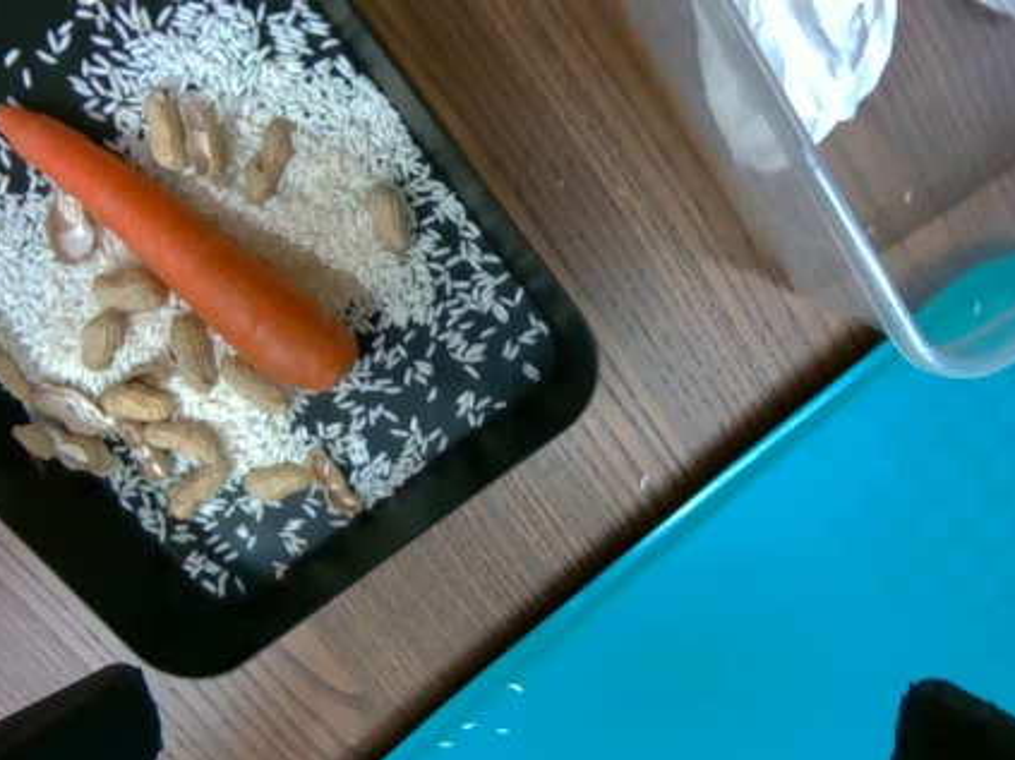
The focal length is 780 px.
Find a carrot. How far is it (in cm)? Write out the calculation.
Pixel: (293, 339)
Endpoints: (6, 105), (340, 379)
Apparent size = √((340 − 6)² + (379 − 105)²) = 432 px
Real size ≈ 13.5 cm
Distance from the camera = focal length × real size / apparent size = 780 × 13.5 / 432 = 24.4 cm
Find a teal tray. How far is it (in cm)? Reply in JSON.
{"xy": [1009, 535], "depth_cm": 31.0}
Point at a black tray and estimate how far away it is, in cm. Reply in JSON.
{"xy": [185, 631], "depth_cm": 28.2}
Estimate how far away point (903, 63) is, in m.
0.266
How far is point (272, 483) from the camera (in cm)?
28.4
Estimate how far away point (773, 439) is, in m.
0.286
